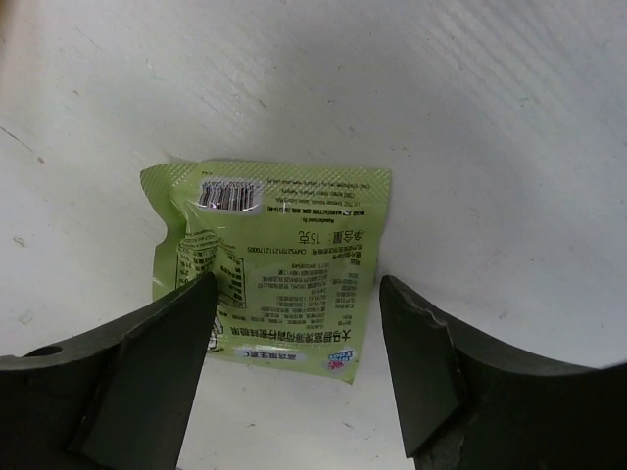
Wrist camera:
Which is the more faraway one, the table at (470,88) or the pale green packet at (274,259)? the pale green packet
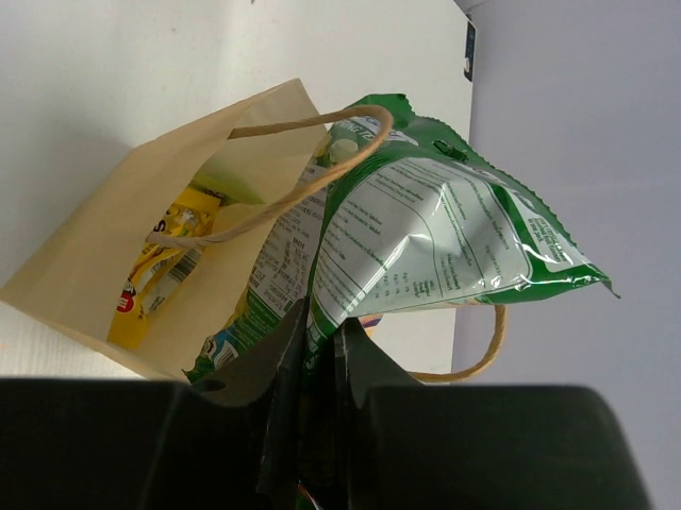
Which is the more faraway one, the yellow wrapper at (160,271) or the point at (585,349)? the point at (585,349)
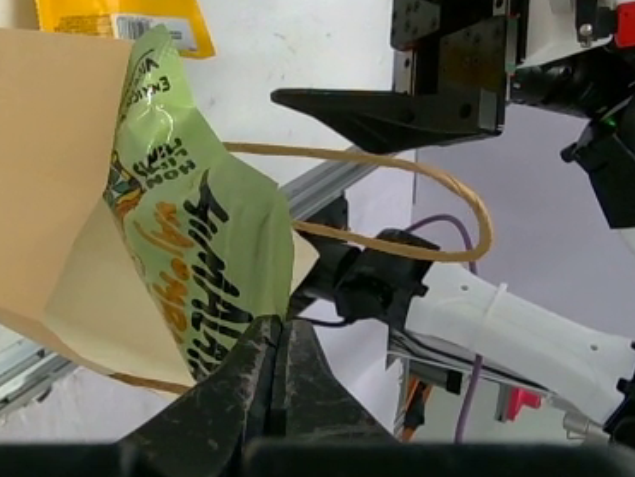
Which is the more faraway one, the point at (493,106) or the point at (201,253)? the point at (493,106)
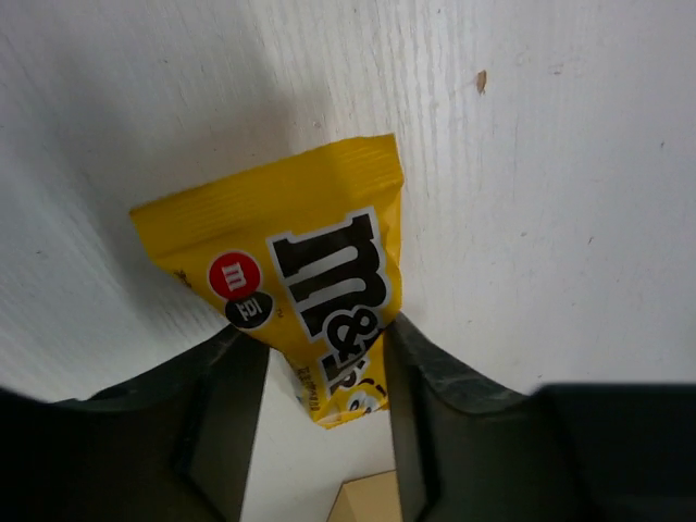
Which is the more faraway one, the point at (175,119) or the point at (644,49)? the point at (644,49)
